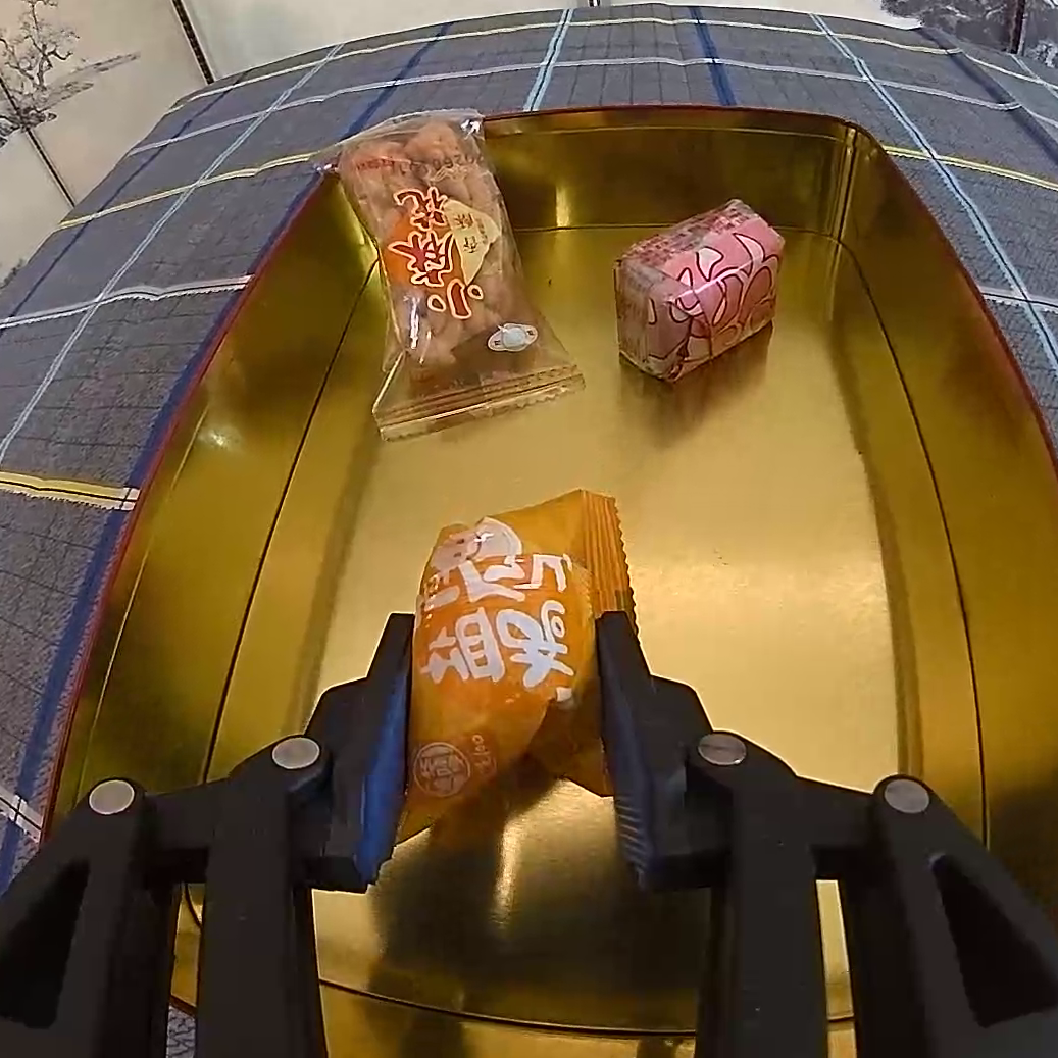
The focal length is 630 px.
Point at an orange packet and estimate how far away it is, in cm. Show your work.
Pixel: (516, 588)
Opposite edges: (413, 658), (596, 670)
Apparent span = √((596 − 413)² + (670 − 658)²) = 183 px
True span ≈ 3.0 cm
Depth = focal length × true span / apparent span = 630 × 3.0 / 183 = 10.3 cm
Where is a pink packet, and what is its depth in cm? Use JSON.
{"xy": [693, 288], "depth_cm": 14.8}
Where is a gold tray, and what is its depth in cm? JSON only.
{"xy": [857, 555], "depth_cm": 13.6}
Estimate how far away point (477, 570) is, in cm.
10.1
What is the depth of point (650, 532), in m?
0.149
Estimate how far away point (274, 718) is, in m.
0.135
